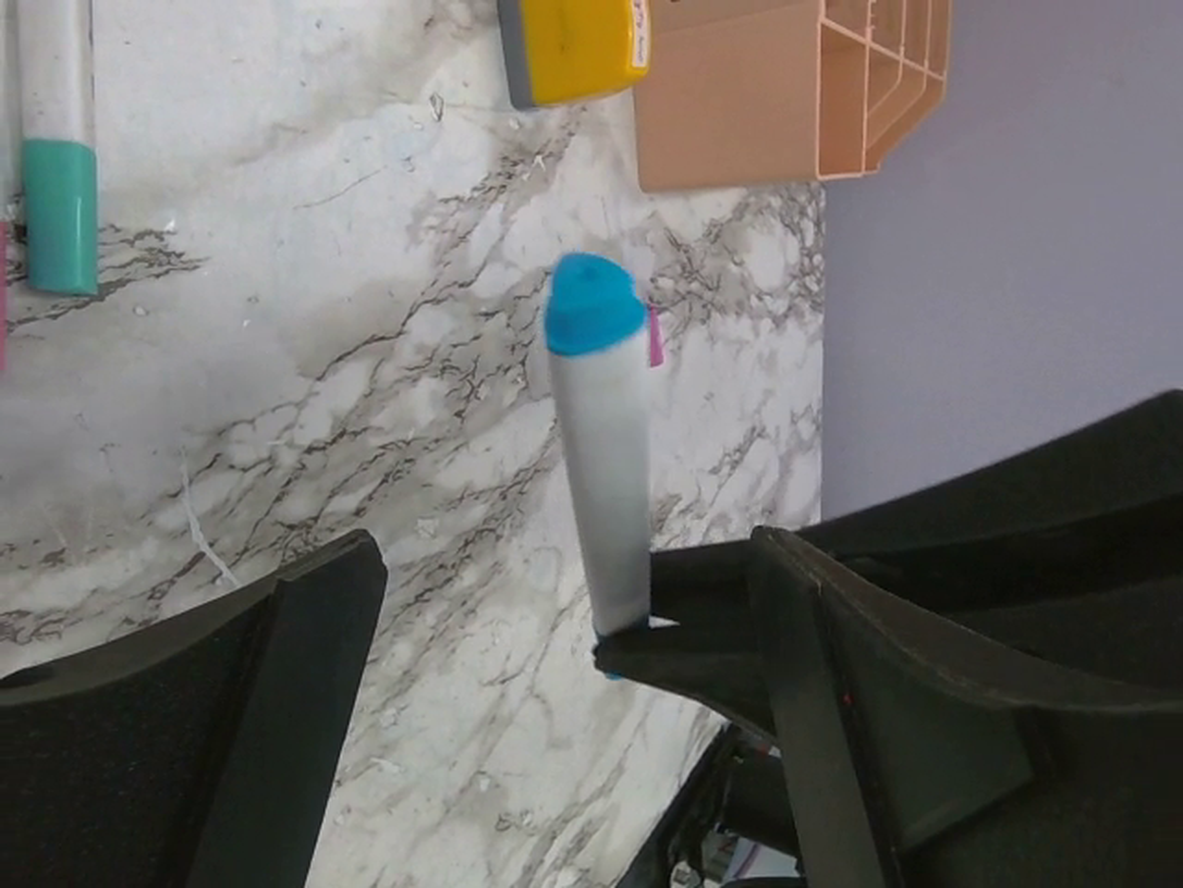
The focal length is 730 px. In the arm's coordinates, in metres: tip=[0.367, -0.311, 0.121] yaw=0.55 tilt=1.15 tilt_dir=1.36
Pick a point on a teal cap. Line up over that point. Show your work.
Teal cap: pixel (60, 167)
Where the gripper would land: (563, 543)
Offset right in the picture ≈ -0.048 m
Offset up in the picture ≈ 0.077 m
Picture right, in the arm's axes = (cos(yaw), sin(yaw)) = (cos(0.55), sin(0.55)) = (0.853, 0.523)
Picture up, in the arm's axes = (-sin(yaw), cos(yaw)) = (-0.523, 0.853)
Move = offset right × picture right + offset up × picture up = -0.048 × (0.853, 0.523) + 0.077 × (-0.523, 0.853) = (-0.081, 0.041) m
New position = tip + move = (0.367, -0.311) + (-0.081, 0.041) = (0.286, -0.270) m
Distance to move = √((-0.081)² + 0.041²) = 0.091 m
Lined up already (within 0.02 m)? 0.091 ≥ 0.02, so no
